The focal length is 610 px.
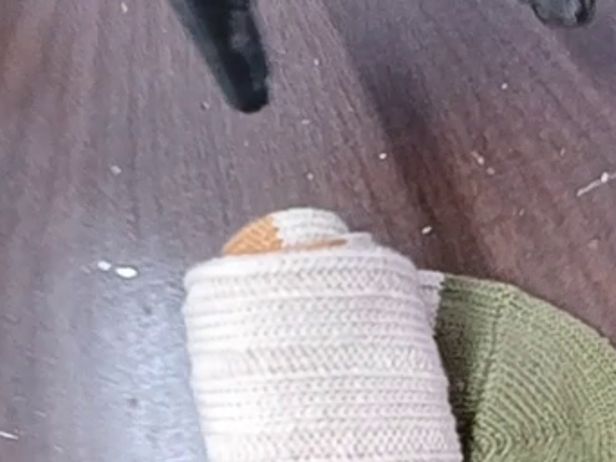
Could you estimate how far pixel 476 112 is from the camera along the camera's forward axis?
0.144 metres

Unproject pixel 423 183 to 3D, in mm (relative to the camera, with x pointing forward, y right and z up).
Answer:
(138, 26, 11)

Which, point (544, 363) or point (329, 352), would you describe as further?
point (544, 363)

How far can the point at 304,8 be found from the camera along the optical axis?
0.174 metres

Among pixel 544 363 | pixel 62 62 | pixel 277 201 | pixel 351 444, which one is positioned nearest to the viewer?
pixel 351 444

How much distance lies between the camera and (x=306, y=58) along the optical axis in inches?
6.46

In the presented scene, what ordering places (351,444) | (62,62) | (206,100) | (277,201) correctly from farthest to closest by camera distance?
1. (62,62)
2. (206,100)
3. (277,201)
4. (351,444)

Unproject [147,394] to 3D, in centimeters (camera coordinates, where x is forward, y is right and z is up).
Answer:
(13.1, -3.6, -3.6)

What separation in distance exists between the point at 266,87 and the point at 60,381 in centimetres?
9.3

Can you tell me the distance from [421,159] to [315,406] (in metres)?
0.079

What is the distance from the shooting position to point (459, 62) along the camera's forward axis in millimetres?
152

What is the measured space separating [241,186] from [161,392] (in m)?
0.053

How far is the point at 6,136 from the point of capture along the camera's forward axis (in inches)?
7.20

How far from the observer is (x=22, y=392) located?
0.458 feet

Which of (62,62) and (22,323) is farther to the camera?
(62,62)

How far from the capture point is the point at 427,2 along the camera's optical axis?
0.164 meters

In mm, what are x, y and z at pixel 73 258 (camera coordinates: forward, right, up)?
(153, -62, -7)

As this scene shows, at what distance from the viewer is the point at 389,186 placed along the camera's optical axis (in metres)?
0.140

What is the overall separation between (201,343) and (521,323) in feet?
0.202

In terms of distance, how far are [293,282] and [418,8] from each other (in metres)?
0.110

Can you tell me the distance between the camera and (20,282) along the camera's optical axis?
0.155 meters

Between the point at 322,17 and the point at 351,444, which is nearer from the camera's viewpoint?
the point at 351,444
